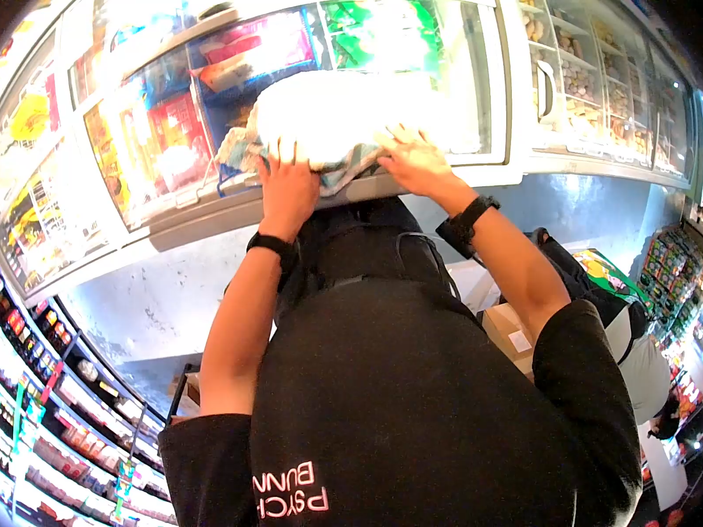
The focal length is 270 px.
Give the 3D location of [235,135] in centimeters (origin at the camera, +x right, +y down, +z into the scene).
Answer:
(-18.7, -21.5, 38.2)

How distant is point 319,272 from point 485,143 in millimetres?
416

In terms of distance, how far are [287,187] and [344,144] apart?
120mm

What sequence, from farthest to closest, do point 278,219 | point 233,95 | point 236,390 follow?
point 233,95
point 278,219
point 236,390

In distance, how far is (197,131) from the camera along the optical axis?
1.837ft

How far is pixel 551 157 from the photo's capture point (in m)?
0.529

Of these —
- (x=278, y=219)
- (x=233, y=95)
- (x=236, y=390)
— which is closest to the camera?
(x=236, y=390)

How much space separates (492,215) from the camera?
0.313 m

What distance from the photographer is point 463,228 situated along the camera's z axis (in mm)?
340

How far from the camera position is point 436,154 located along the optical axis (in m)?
0.385

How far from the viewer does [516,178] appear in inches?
19.19

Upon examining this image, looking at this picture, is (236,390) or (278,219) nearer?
(236,390)

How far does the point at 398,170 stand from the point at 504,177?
26.3cm

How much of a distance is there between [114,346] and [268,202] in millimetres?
2571

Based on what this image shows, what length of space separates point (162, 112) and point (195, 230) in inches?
15.00

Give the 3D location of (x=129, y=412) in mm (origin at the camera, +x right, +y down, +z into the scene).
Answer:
(-2371, 1547, 1805)

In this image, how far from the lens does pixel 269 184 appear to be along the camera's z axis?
40.3 centimetres

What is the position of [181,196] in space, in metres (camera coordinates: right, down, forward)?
(-0.364, -0.151, 0.487)

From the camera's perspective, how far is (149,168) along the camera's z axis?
534mm

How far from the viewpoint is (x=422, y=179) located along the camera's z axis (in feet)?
1.213

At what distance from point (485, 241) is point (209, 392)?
36.1 centimetres

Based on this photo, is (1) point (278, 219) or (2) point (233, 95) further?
(2) point (233, 95)
